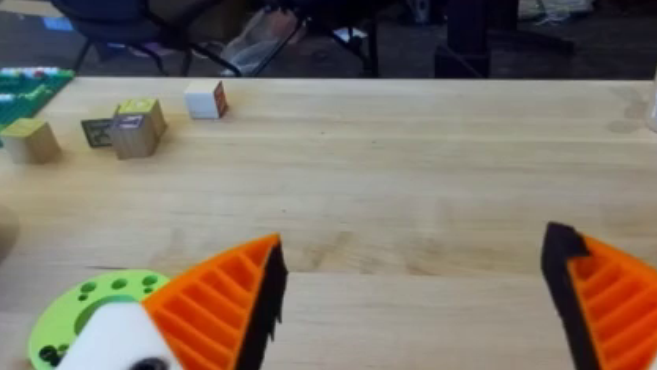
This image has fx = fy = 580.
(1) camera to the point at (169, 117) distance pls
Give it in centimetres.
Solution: about 59.5 cm
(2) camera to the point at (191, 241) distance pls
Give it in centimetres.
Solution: about 44.3 cm
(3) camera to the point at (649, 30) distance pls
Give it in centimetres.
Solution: about 242.7 cm
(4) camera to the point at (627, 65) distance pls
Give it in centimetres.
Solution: about 219.3 cm
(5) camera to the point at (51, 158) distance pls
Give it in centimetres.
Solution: about 55.4 cm
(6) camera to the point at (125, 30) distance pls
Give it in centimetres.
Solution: about 217.8 cm
